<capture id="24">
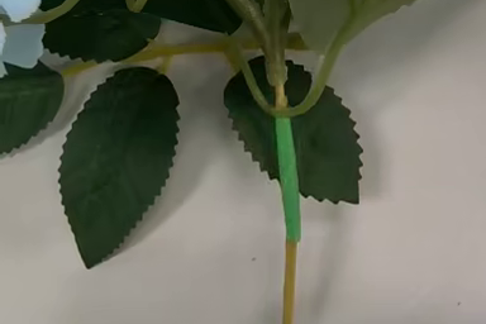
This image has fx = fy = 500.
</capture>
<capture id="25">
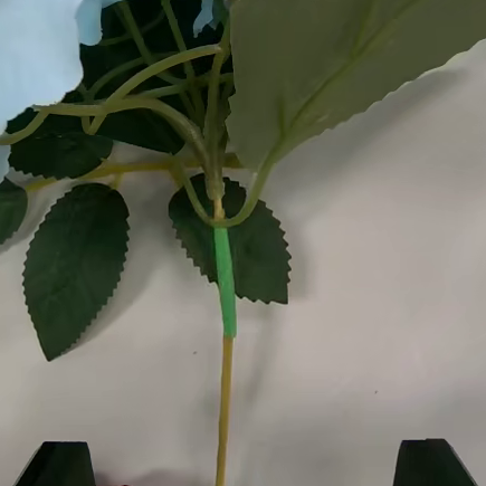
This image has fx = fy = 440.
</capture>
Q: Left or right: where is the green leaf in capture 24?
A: left
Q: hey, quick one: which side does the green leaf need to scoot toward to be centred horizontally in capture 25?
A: right
